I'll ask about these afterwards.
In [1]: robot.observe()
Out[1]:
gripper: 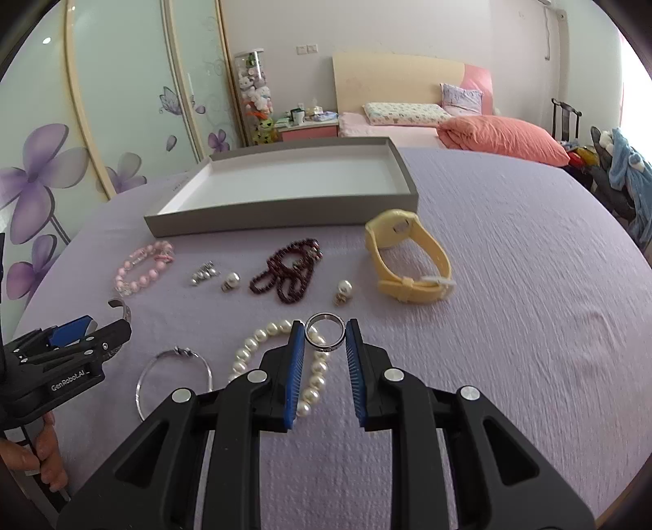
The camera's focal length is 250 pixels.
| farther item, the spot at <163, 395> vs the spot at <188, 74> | the spot at <188, 74> |
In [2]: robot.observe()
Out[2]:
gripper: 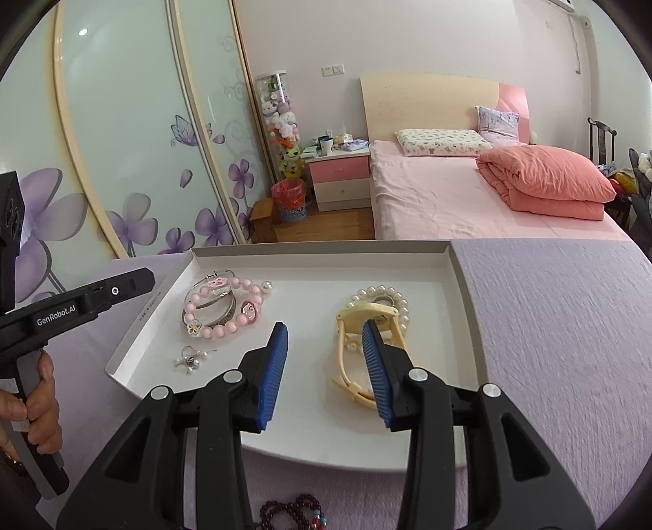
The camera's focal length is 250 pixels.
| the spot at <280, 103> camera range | 1.595 m |
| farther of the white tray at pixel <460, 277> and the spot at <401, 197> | the spot at <401, 197> |
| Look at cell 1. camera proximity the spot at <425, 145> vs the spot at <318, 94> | the spot at <425, 145> |
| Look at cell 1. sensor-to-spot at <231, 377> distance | 0.143 m |
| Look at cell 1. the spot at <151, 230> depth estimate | 0.272 m |
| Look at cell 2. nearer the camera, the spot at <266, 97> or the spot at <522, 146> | the spot at <522, 146> |
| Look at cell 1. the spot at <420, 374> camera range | 0.137 m |
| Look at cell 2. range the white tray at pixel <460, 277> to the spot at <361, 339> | 0.105 m |
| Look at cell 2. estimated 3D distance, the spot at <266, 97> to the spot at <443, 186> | 1.450 m |
